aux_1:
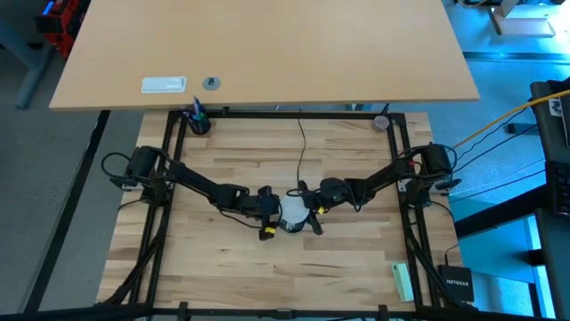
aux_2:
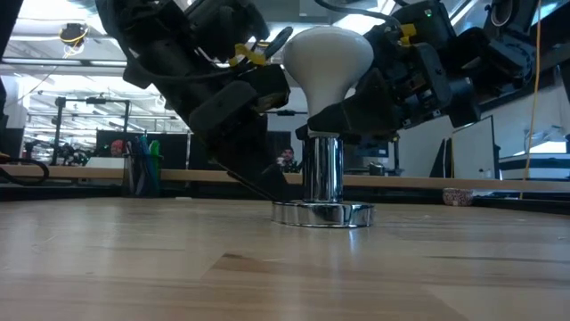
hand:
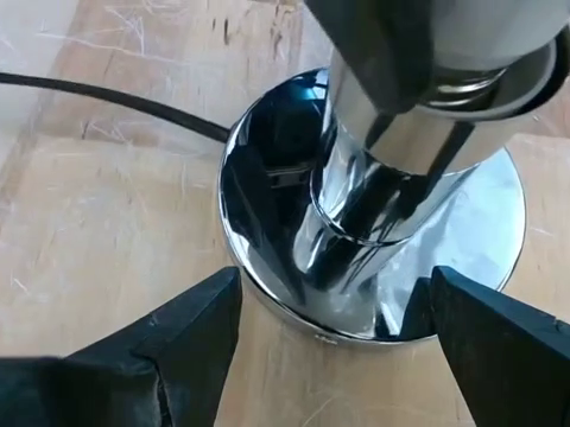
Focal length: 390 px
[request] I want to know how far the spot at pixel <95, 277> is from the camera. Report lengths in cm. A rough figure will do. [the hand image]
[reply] 11 cm
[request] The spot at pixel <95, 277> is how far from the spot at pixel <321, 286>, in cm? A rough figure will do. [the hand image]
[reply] 7 cm
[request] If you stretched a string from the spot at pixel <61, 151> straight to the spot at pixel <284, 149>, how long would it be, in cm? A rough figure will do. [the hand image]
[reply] 7 cm
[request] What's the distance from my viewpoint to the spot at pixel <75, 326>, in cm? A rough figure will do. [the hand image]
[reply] 11 cm
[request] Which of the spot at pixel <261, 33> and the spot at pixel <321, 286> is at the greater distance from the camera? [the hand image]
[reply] The spot at pixel <261, 33>
